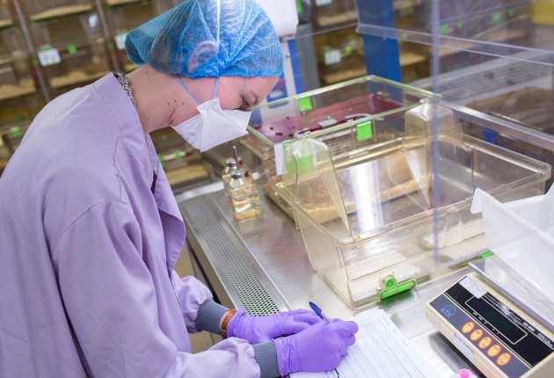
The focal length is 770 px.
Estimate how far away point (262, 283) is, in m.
1.40
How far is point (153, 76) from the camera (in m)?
1.18
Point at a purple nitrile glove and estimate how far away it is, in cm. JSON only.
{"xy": [270, 324], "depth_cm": 125.4}
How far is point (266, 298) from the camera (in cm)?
135.4
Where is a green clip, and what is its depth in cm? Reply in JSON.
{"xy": [395, 287], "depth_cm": 126.6}
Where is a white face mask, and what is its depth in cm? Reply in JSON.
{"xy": [212, 123], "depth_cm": 121.1}
